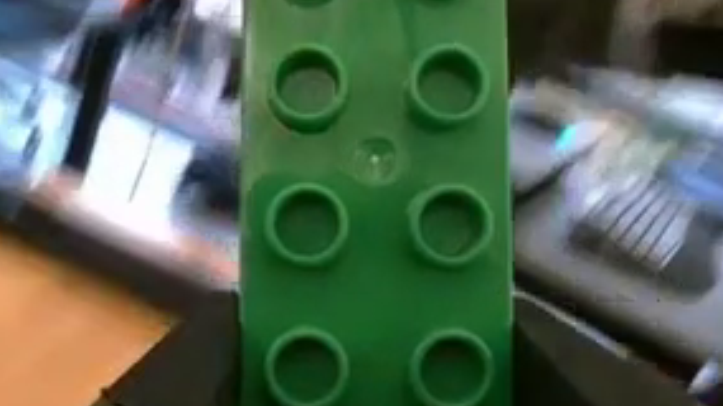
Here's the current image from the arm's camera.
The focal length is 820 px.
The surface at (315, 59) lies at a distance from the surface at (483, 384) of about 1.7 in.
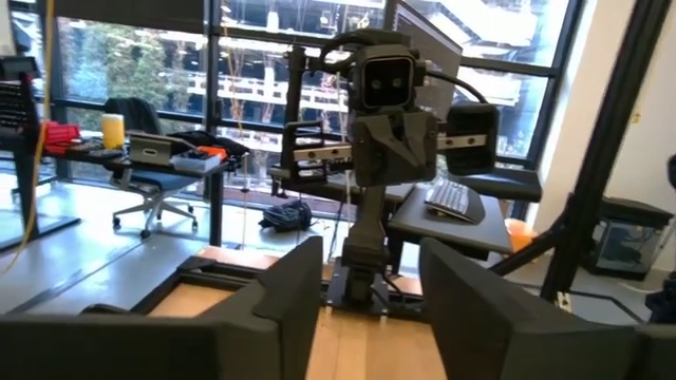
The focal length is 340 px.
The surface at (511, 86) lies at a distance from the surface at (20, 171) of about 151.8 in.
